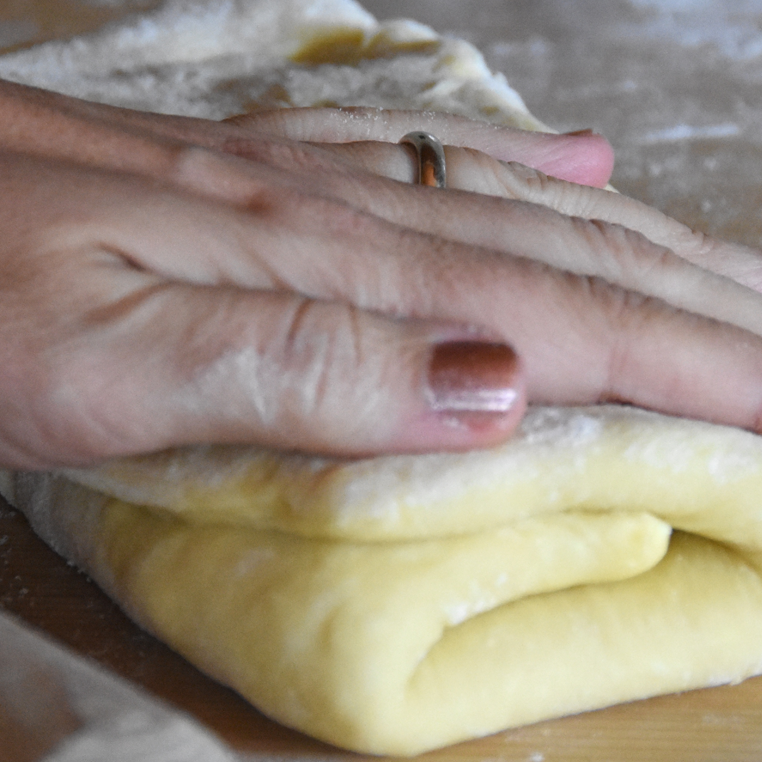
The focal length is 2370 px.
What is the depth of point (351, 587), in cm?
37.5
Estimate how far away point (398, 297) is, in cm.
39.0
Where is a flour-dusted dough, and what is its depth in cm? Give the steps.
Pixel: (429, 532)
Edges: (34, 52), (637, 698)
Size in pixels = sqrt((637 - 34)^2 + (698 - 52)^2) = 884 px
Physical size ≈ 14.5 cm
Distance = focal length * physical size / size in pixels = 2370 * 14.5 / 884 = 38.9 cm
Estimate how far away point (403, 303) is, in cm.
39.0
